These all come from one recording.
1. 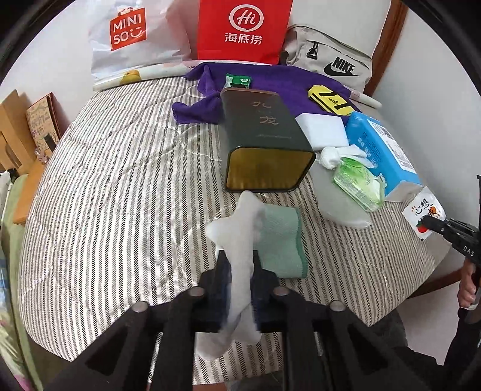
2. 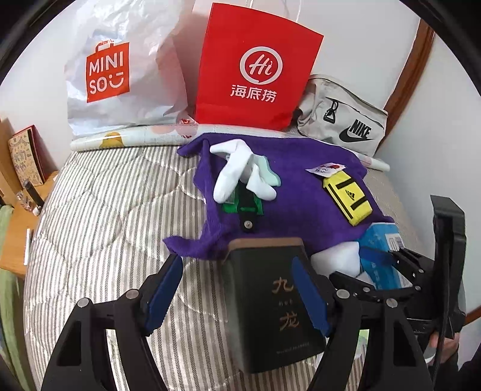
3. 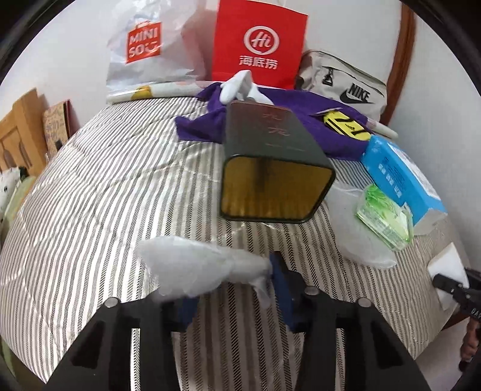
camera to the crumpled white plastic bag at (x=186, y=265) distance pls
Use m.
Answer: Estimated at 0.087 meters.
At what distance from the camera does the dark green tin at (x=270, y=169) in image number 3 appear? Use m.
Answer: That's 0.113 meters.
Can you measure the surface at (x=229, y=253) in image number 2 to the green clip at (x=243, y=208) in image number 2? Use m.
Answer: 0.095 meters or so.
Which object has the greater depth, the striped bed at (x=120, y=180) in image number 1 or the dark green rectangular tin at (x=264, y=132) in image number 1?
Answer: The striped bed lies farther out.
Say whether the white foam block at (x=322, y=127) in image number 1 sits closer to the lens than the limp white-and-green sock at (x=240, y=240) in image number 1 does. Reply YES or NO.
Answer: NO.
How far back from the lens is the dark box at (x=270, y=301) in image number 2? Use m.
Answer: The dark box at (x=270, y=301) in image number 2 sits about 0.136 meters away.
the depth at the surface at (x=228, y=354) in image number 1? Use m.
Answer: 0.115 meters.
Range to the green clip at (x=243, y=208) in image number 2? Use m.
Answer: It's roughly 0.248 meters from the lens.
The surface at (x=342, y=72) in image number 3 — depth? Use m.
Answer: Looks like 0.356 meters.
